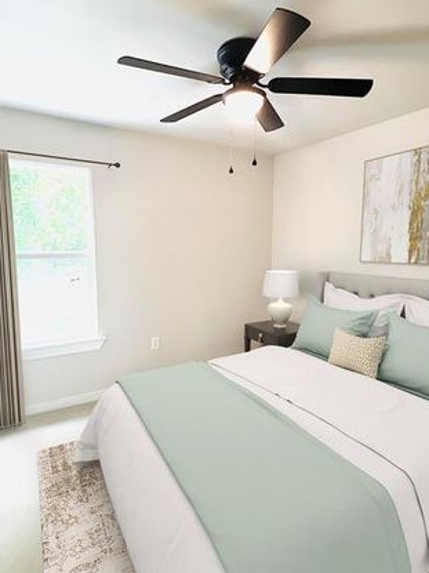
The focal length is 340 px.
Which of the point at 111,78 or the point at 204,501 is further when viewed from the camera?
the point at 111,78

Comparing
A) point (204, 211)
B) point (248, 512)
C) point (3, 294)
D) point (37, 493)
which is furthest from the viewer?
point (204, 211)

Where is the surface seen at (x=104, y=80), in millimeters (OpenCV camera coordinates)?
(-695, -1307, 2181)

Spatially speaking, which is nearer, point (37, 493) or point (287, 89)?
point (287, 89)

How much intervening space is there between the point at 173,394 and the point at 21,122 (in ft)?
8.02

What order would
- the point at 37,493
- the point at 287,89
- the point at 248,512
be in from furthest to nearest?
the point at 37,493, the point at 287,89, the point at 248,512

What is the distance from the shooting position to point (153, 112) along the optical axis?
2.69 metres

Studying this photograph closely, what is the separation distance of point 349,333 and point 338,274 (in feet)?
2.85

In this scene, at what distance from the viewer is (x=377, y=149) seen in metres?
2.82

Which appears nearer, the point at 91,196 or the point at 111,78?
the point at 111,78

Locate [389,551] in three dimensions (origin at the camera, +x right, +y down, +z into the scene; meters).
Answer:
(0.60, 0.90, 1.13)

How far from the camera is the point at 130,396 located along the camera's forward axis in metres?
1.98

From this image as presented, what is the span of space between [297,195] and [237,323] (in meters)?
1.60

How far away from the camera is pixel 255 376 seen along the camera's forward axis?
7.35 feet

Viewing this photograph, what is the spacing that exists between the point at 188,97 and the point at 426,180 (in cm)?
185

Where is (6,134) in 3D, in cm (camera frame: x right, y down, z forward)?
(-162, -119, 271)

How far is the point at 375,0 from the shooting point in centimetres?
138

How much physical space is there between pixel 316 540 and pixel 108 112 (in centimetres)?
298

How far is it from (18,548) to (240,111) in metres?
2.52

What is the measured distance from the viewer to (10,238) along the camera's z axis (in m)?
2.71

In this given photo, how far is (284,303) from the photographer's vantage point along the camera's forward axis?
3477 millimetres

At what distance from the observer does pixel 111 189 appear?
314 centimetres

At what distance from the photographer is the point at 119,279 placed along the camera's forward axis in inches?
129
